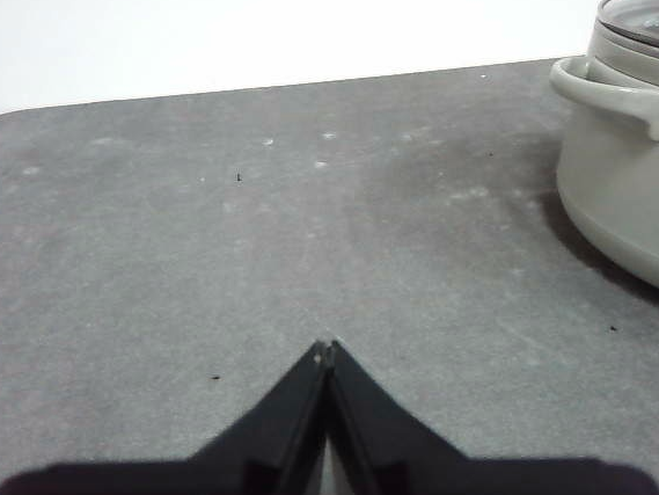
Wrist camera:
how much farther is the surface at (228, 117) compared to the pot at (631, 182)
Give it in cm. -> 34.0
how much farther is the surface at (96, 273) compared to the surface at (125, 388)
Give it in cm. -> 9.0
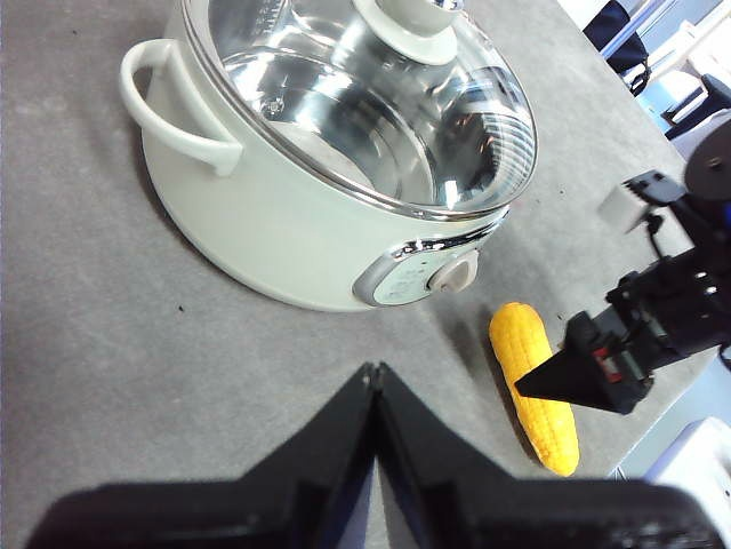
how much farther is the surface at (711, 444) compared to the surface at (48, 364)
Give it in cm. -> 24.8
